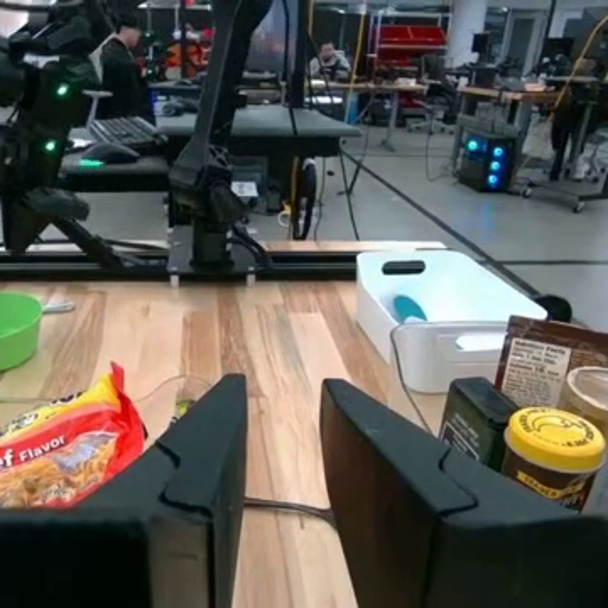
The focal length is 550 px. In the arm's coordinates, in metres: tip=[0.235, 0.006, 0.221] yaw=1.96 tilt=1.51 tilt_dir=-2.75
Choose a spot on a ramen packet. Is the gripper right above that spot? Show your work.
Ramen packet: at (68, 446)
Where the gripper would land: below the picture
Error right in the picture ≈ -0.092 m
Error up in the picture ≈ 0.133 m
Picture right, in the arm's axes = (cos(yaw), sin(yaw)) = (cos(1.96), sin(1.96)) = (-0.379, 0.925)
Picture up, in the arm's axes = (-sin(yaw), cos(yaw)) = (-0.925, -0.379)
Move = error right × picture right + error up × picture up = -0.092 × (-0.379, 0.925) + 0.133 × (-0.925, -0.379) = (-0.088, -0.136) m
Goal = tip + move = (0.235, 0.006) + (-0.088, -0.136) = (0.147, -0.130) m
Distance to move = √((-0.088)² + (-0.136)²) = 0.162 m
Lined up (within 0.02 m)? 0.162 ≥ 0.02, so no
